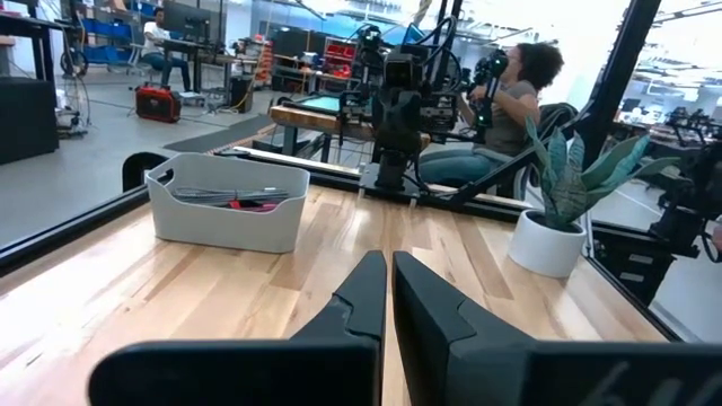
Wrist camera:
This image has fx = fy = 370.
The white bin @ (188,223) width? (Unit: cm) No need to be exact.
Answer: That'd be about 18 cm.
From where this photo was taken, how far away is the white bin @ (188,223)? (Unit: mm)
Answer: About 449 mm.
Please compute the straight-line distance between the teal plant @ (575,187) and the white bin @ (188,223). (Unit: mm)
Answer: About 522 mm.
